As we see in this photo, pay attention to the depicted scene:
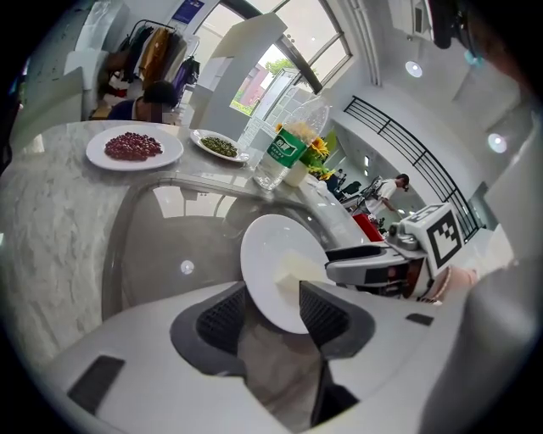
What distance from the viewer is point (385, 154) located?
2.867 metres

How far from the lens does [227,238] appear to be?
13.9 cm

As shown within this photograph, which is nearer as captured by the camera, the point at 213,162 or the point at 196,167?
the point at 196,167

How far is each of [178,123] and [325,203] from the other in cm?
224.9

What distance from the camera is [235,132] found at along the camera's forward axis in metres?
1.502

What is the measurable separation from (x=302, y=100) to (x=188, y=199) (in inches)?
132.61

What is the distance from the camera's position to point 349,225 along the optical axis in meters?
0.556

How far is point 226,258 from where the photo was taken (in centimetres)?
12.2

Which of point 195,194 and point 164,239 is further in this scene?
point 195,194

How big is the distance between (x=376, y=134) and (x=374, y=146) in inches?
16.98

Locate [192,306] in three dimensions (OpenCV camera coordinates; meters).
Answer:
(-0.048, 0.053, 0.058)

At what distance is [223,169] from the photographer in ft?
0.742

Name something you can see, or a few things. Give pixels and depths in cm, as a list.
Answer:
- plate (276, 253): 16.0 cm

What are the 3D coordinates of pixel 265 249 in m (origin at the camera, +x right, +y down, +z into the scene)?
(-0.010, 0.041, 0.154)

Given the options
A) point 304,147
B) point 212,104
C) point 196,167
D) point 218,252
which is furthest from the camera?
point 212,104

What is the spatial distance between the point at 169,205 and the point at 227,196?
0.084m

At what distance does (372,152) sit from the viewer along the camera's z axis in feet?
10.631

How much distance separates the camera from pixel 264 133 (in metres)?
2.525
